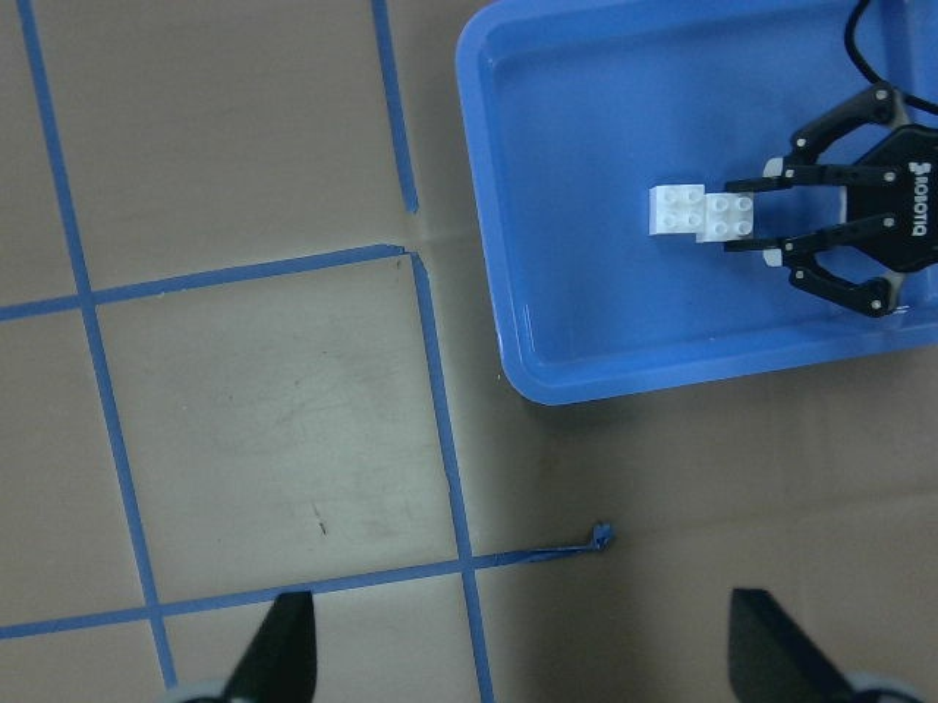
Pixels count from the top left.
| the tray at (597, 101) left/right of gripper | Right. |
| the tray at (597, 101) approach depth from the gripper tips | 34cm. |
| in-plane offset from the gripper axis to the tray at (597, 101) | 7cm to the right, 20cm up. |
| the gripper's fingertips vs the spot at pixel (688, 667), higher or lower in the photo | Higher. |
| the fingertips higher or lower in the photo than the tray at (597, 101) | Lower. |
